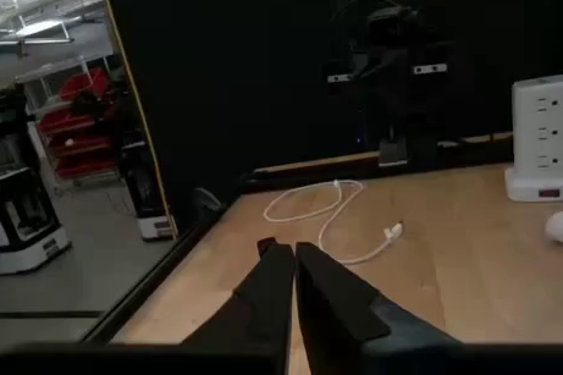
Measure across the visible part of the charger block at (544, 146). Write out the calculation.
Actual size ≈ 15.2 cm
Edges: (538, 78), (550, 201)
Size in pixels = √((550 - 538)² + (201 - 78)²) = 124 px
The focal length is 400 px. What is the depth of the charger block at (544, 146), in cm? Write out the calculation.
Depth = focal length · actual size / size in pixels = 400 · 15.2 / 124 = 49.0 cm
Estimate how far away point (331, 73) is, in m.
0.599
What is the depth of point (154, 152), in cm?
156.0
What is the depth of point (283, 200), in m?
0.717
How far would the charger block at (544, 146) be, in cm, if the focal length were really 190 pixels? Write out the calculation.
Depth = focal length · actual size / size in pixels = 190 · 15.2 / 124 = 23.3 cm
